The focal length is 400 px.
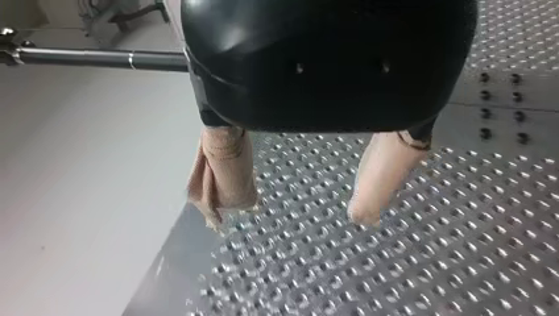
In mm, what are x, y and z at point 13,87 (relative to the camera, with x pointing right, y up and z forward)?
(-1380, 424, 2048)

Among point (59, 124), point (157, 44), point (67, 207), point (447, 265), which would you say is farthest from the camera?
point (157, 44)

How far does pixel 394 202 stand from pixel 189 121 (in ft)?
4.547

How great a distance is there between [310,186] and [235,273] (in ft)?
0.350

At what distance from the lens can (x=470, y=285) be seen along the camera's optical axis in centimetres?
27.9

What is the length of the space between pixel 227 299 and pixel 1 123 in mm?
2000

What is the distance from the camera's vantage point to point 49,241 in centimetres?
129.2

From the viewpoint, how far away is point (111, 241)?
125.2 centimetres

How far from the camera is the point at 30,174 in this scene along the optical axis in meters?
1.542

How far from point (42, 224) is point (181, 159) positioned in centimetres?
50.0

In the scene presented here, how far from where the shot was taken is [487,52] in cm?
47.3

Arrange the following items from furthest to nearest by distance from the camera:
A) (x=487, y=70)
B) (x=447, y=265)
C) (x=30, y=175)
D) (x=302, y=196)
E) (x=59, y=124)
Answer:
(x=59, y=124) > (x=30, y=175) > (x=487, y=70) > (x=302, y=196) > (x=447, y=265)

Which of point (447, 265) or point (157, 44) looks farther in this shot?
point (157, 44)

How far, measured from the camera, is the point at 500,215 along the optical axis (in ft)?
1.045

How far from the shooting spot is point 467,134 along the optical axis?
38.5 cm

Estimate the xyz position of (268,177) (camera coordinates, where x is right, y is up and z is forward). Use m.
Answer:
(-0.015, -0.006, 0.387)

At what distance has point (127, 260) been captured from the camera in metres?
1.194

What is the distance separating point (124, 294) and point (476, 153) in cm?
103.6

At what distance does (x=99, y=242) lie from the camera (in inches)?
49.47

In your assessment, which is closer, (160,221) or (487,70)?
(487,70)

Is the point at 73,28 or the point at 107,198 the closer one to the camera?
the point at 107,198

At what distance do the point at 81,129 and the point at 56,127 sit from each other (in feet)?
0.445

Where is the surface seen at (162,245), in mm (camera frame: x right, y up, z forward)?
(-105, -65, 347)
